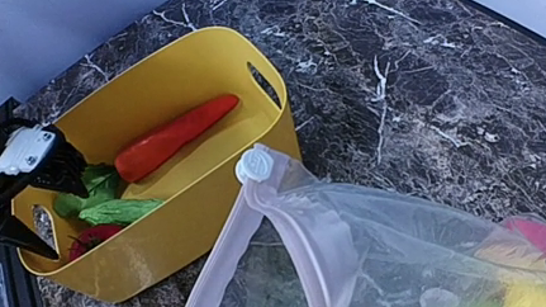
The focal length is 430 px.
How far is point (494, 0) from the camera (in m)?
0.58
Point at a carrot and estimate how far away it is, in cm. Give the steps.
Pixel: (147, 152)
Edge pixels: (119, 173), (235, 95)
Size in the image = √((235 − 119)² + (173 − 95)²) = 140 px
Real size ≈ 17.6 cm
Distance = focal length × real size / size in the image = 430 × 17.6 / 140 = 54.1 cm
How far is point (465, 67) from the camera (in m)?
0.52
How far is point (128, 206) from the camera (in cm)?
43.8
